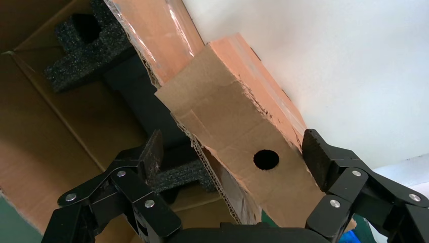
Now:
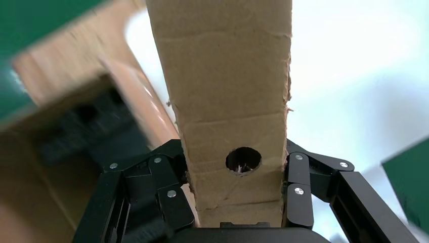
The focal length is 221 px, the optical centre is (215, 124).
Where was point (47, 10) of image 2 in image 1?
out of view
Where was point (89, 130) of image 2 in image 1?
[94, 51]
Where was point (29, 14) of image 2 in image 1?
out of view
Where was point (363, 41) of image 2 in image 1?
out of view
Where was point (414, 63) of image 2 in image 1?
out of view
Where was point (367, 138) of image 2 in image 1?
out of view
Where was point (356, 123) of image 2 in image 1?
out of view
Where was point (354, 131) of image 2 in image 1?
out of view
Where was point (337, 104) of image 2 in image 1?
out of view
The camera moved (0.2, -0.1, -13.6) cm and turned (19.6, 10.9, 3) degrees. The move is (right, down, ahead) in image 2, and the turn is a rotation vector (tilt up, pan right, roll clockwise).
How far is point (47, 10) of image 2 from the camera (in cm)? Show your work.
Match in image 1: out of view, so can't triangulate
Estimated depth ≈ 45.2 cm
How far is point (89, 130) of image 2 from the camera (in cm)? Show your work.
Match in image 1: (94, 51)
Lens distortion: small
With the camera's turn undone = (94, 51) rotated by (-19.6, -10.9, -3) degrees = (38, 133)
Shift in x = 38 - 89 = -51 px
Pixels from centre = 38 - 215 = -177 px
Depth = (focal length · move right - pixels from centre · move ahead) / shift = (221 · 0.2 - (-177) · (-13.6)) / (-51) = (44.2 - 2407.2) / (-51) = -2363 / (-51) = 46.3 cm
